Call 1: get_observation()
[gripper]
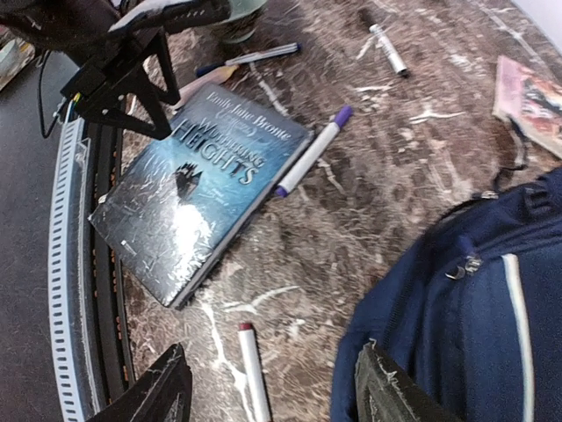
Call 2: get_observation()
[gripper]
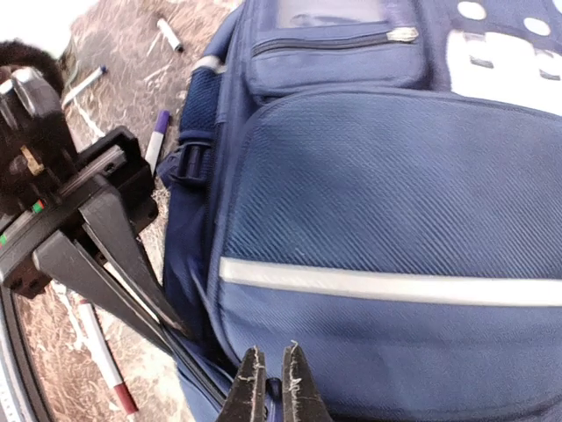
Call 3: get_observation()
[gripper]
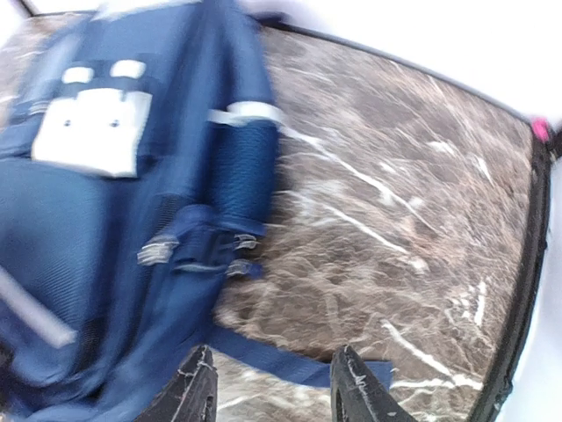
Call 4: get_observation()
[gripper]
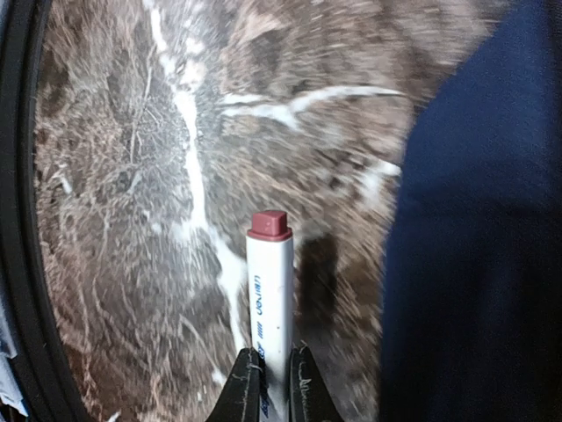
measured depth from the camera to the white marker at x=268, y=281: 8 centimeters.
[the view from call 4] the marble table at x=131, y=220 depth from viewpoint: 12 centimeters.
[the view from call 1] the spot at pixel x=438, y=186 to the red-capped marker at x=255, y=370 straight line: 24 centimeters.
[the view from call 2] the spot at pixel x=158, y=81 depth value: 33 centimeters.
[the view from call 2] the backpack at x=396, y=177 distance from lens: 12 centimeters.
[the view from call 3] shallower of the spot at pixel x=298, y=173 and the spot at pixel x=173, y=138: The spot at pixel x=173, y=138.
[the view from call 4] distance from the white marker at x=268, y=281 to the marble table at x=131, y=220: 8 centimeters.
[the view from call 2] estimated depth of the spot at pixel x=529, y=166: 11 centimeters.
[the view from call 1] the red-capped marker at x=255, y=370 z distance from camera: 23 centimeters.
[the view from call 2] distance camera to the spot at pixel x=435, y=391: 10 centimeters.
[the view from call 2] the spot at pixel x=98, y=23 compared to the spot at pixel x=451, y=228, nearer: The spot at pixel x=451, y=228.
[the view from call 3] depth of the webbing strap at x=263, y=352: 22 centimeters.
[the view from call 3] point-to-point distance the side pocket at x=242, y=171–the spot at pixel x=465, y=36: 30 centimeters.
